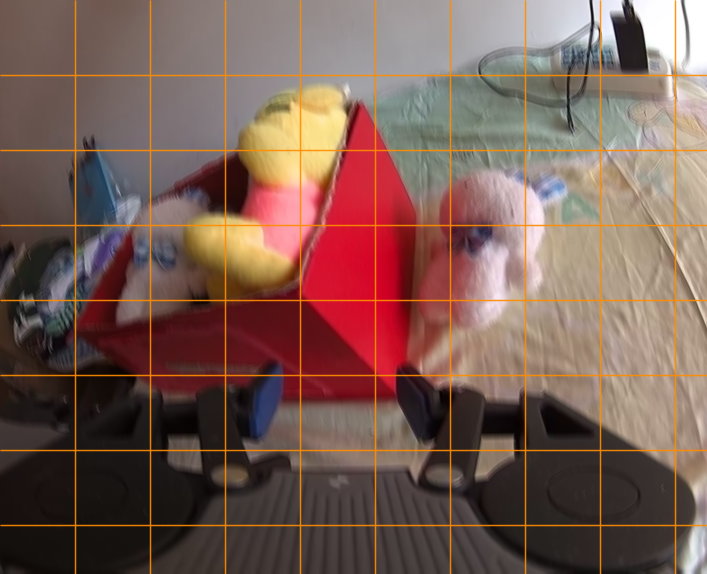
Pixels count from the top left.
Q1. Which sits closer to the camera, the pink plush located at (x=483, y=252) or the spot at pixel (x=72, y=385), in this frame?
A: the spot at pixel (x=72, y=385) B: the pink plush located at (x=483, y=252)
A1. B: the pink plush located at (x=483, y=252)

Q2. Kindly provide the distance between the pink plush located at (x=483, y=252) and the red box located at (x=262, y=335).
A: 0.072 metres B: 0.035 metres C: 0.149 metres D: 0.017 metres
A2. C: 0.149 metres

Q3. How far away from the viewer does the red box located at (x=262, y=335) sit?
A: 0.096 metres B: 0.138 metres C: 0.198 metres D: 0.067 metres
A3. C: 0.198 metres

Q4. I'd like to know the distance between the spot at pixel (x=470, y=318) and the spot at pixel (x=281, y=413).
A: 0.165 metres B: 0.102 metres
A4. A: 0.165 metres

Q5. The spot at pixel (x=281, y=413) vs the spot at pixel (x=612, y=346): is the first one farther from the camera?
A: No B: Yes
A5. B: Yes

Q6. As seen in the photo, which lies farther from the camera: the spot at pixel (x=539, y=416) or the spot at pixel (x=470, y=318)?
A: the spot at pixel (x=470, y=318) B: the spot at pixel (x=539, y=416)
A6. A: the spot at pixel (x=470, y=318)

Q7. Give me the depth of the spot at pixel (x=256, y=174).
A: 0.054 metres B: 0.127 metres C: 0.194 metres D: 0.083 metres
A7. C: 0.194 metres

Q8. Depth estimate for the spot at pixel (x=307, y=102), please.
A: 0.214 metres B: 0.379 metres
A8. A: 0.214 metres

